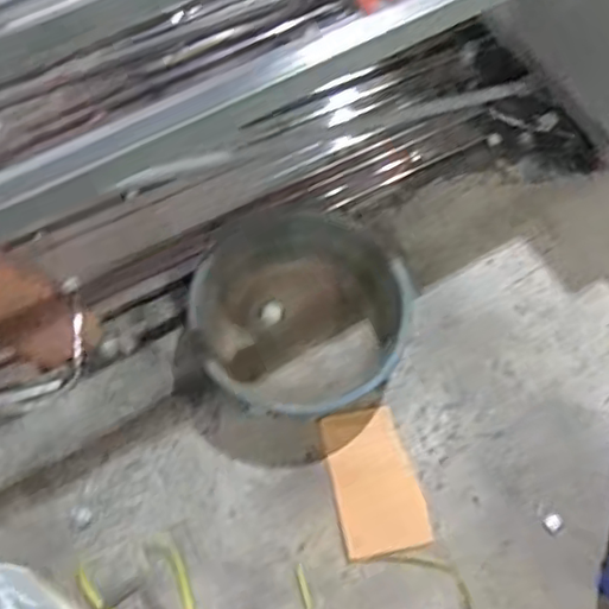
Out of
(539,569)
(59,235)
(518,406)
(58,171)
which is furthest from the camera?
(59,235)

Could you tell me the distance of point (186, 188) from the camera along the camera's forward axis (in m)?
1.564

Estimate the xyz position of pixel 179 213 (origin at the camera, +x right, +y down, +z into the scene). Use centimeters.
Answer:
(-26.4, -19.3, 156.3)

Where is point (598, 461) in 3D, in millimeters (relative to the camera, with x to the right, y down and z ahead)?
(541, 288, 1358)

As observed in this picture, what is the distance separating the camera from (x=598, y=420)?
4.573 feet

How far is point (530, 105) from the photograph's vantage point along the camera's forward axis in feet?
5.425

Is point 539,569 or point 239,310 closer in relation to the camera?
point 539,569

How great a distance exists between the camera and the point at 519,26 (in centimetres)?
163.8

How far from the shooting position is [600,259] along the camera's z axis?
156.2 centimetres

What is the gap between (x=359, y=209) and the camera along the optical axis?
62.12 inches

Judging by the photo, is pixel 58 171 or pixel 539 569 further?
pixel 539 569

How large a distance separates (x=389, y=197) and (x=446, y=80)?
0.324 m

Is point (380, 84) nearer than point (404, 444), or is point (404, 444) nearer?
point (404, 444)

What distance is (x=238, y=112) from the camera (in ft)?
3.041

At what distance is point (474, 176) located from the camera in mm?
1637

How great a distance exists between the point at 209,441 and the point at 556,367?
0.683 meters

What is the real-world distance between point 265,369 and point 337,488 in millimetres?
279

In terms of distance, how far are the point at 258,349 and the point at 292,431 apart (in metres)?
0.189

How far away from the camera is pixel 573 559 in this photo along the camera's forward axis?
1277 millimetres

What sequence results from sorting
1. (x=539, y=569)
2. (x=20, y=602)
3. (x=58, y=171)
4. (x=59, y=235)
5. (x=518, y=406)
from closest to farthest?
(x=20, y=602) → (x=58, y=171) → (x=539, y=569) → (x=518, y=406) → (x=59, y=235)

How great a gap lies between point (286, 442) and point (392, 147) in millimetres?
694

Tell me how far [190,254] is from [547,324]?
0.739 m

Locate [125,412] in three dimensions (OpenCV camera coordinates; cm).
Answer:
(-34.2, 20.6, 140.6)
